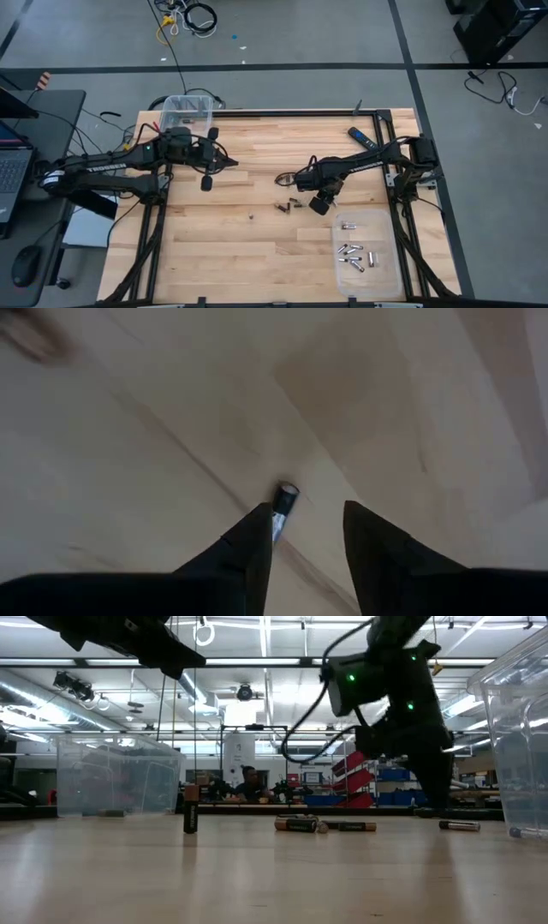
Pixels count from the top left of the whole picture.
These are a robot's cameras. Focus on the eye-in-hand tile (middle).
the depth at the surface at 520,362?

Roughly 12 cm

Who's closer to the camera, the surface at 337,587 or the small dark battery at 282,500?

The small dark battery at 282,500

How far does the surface at 535,508 lie from the point of view of this shot?

Roughly 16 cm

What's the distance to the surface at 418,354 from the camera position?

Roughly 11 cm

How far off is the surface at 219,506 from whoever took this picture?

Roughly 13 cm

Please tell me the depth of the surface at 325,338 as seen from the camera.

Roughly 10 cm

What's the depth of the surface at 111,334 in this frame?

Roughly 10 cm

